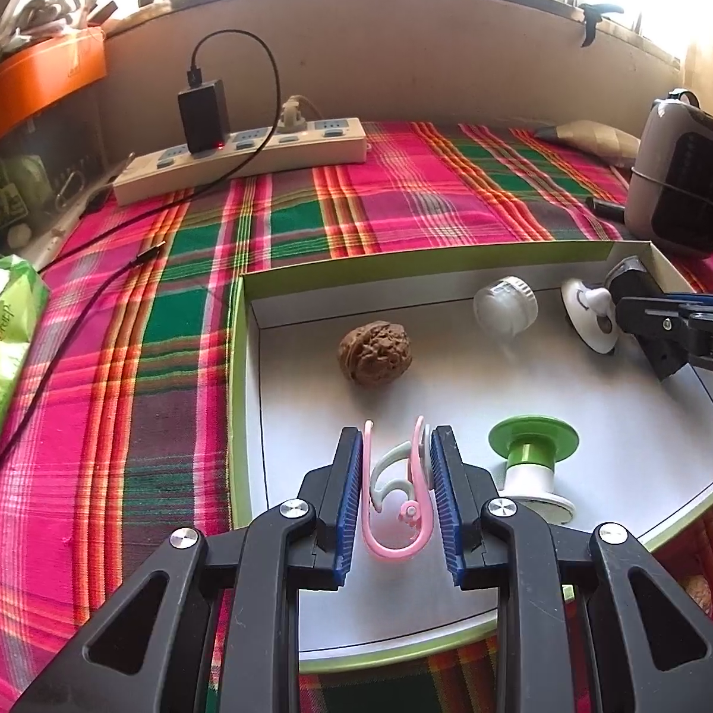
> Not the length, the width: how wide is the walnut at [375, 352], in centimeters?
about 2.9 cm
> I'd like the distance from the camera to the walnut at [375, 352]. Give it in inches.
about 5.4 in
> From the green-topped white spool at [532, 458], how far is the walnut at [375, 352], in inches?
about 2.7 in
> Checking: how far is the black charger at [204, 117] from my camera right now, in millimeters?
about 253 mm
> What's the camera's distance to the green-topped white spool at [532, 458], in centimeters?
about 10.7 cm
